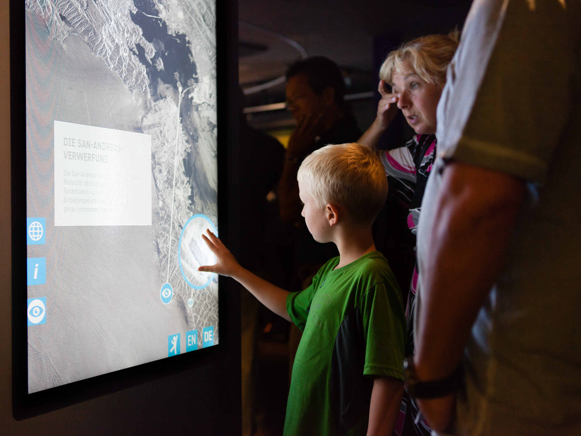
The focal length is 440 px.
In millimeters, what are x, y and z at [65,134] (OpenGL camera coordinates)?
(-423, 157, -812)

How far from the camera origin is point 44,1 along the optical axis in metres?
0.79

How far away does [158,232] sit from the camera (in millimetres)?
998

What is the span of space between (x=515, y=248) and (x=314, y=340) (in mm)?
598

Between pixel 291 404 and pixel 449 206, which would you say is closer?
pixel 449 206

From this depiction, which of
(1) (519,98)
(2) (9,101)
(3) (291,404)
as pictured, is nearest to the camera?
(1) (519,98)

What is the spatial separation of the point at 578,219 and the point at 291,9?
146 cm

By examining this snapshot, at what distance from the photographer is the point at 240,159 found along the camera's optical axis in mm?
1774

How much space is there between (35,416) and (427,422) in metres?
0.66

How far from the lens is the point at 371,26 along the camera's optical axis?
59.8 inches

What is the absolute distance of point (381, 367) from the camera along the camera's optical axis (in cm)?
89

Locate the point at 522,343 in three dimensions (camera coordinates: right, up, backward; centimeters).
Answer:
(26, -14, -49)

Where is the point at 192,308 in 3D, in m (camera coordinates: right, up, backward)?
(-0.25, -0.23, -1.09)

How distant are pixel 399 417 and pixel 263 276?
27.8 inches

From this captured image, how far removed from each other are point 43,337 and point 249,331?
107cm

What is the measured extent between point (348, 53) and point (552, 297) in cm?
129

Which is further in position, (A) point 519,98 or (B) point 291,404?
(B) point 291,404

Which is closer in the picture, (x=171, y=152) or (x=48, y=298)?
(x=48, y=298)

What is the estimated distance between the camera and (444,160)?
488mm

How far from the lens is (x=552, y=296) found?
484 millimetres

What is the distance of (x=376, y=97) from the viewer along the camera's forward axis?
4.94ft

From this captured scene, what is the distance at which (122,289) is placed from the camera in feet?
3.01

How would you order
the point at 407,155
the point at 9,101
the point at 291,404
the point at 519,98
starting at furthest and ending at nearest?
the point at 407,155 → the point at 291,404 → the point at 9,101 → the point at 519,98
